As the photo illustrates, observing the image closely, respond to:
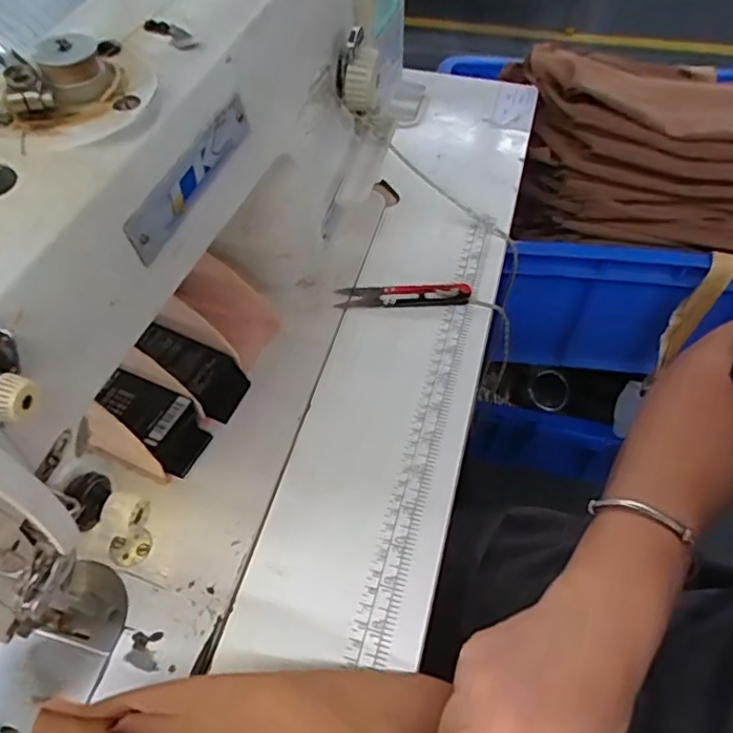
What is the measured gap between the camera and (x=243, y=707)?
303mm

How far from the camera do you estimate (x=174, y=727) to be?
301 millimetres

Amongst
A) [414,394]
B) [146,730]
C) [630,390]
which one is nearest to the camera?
[146,730]

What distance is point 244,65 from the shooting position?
315mm

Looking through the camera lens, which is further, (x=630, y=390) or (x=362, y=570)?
(x=630, y=390)

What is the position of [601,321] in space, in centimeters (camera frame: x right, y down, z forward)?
(26.3, -5.0, 68.9)

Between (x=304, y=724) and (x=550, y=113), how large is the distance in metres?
0.593

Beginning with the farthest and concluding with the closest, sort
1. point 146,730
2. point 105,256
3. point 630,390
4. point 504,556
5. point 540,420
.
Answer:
point 540,420 > point 630,390 > point 504,556 > point 146,730 > point 105,256

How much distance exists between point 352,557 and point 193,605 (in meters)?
0.096

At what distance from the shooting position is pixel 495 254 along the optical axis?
1.726 ft

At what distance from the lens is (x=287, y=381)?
45.0cm

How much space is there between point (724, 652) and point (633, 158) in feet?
1.469

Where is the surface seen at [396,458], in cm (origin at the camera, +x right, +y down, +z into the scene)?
(2.0, 6.1, 40.8)

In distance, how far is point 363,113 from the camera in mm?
455

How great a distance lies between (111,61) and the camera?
0.898 feet

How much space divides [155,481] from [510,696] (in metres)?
0.247

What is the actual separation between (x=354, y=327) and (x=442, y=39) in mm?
1962

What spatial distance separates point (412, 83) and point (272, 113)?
357 millimetres

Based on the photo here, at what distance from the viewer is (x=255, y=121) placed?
0.329 metres

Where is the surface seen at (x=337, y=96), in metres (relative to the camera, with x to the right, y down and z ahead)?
(-0.021, -0.193, 0.438)

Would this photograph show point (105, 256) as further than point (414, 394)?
No

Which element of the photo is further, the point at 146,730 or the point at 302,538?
the point at 302,538

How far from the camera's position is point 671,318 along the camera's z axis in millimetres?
648
